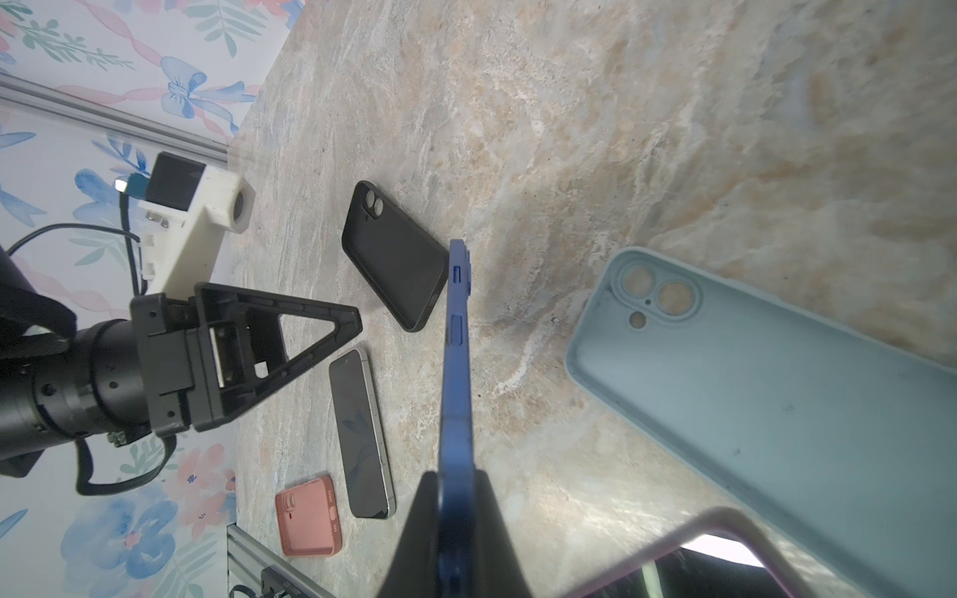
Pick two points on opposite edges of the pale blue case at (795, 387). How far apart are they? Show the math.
Real size ≈ 7.7 cm
Edges: (748, 507), (823, 319)
Size in the image = √((823 - 748)² + (507 - 319)²) = 202 px
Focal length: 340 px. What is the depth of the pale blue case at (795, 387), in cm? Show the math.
Distance = focal length × real size / size in the image = 340 × 7.7 / 202 = 13.0 cm
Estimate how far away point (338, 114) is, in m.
0.39
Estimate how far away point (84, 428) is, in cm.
17.5
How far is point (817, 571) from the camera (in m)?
0.13
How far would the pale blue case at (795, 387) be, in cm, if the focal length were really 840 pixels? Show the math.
Distance = focal length × real size / size in the image = 840 × 7.7 / 202 = 32.0 cm
